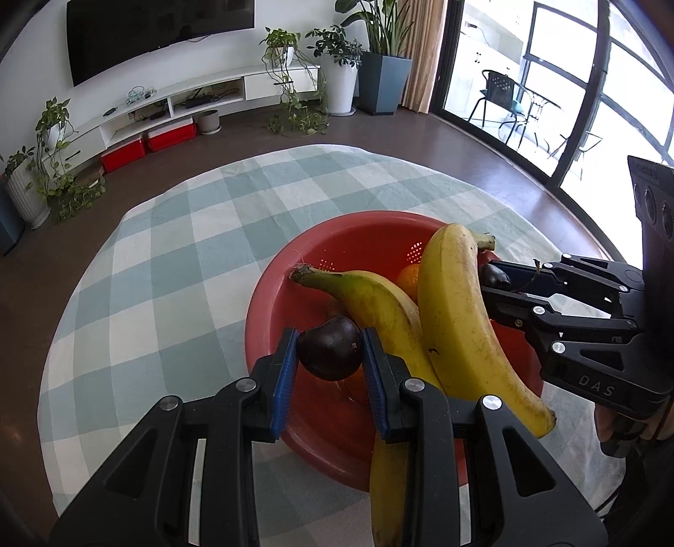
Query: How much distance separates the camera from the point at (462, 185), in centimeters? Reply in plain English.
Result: Relative to the camera, the point at (462, 185) sits at a depth of 35.0 cm.
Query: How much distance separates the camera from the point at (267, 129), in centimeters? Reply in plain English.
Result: Relative to the camera, the point at (267, 129) sits at a depth of 154.7 cm.
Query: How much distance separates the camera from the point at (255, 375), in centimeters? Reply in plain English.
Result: Relative to the camera, the point at (255, 375) sits at a depth of 8.8 cm.
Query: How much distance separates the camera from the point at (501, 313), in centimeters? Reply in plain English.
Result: Relative to the camera, the point at (501, 313) sits at a depth of 11.8 cm.
